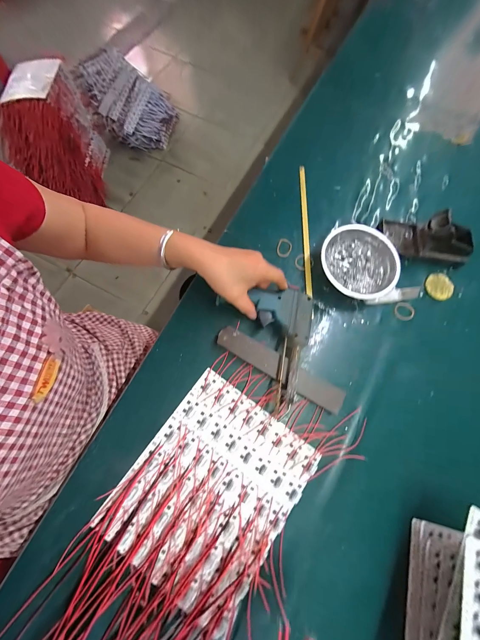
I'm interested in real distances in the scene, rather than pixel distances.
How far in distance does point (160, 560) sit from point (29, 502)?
0.619 ft

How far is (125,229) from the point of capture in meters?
0.37

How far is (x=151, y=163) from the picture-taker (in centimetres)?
149.6

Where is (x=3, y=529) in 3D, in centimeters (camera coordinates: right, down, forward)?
(-33.0, 29.3, 34.0)

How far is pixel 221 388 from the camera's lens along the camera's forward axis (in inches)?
14.16

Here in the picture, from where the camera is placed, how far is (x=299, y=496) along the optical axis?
0.32 metres

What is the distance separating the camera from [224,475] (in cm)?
32.9

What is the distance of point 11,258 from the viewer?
206mm

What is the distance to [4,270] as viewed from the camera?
7.96 inches

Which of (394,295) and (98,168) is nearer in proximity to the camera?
(394,295)

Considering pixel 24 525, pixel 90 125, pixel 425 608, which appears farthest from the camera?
pixel 90 125

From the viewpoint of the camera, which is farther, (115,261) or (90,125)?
(90,125)

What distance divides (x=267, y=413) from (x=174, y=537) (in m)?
0.19

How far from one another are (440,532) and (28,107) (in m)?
1.84

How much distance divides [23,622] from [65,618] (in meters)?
0.06

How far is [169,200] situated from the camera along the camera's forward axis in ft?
5.00

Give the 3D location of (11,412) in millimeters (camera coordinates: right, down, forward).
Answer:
(-186, 75, 198)

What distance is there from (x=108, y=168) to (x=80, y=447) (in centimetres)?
175.0

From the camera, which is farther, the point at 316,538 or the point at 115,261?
the point at 115,261

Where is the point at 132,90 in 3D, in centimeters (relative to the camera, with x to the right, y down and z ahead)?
(-64.6, -137.5, 146.0)

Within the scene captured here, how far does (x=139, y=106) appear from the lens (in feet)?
4.67

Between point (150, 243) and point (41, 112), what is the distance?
1278 mm

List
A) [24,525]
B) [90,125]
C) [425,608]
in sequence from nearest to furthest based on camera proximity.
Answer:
[425,608] → [24,525] → [90,125]
